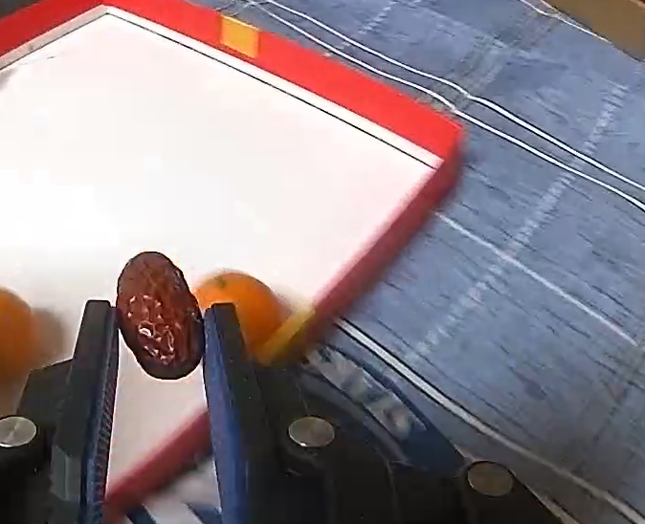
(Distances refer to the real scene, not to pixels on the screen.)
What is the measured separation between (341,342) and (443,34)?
215 mm

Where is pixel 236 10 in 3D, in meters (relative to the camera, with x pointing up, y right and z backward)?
(0.161, -0.050, -0.352)

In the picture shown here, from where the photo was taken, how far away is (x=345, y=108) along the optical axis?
0.28 meters

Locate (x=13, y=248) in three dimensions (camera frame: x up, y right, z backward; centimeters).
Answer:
(0.4, -12.7, -22.0)

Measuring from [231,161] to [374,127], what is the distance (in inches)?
2.74

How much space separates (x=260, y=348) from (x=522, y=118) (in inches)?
7.61

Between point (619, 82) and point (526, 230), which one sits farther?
point (619, 82)

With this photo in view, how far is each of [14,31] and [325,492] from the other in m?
0.33

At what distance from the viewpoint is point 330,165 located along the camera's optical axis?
10.26 inches

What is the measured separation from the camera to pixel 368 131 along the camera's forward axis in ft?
0.90

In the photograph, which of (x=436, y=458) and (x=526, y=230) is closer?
(x=436, y=458)

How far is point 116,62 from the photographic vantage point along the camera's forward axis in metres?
0.31

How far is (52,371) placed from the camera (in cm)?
9.1

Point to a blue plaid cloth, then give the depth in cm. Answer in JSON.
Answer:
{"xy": [644, 229], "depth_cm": 24.3}

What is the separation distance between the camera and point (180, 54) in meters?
0.31

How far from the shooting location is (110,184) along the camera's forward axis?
0.811 ft

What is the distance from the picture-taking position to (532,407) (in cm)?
19.4

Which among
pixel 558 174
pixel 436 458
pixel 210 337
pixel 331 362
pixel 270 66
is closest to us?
pixel 210 337
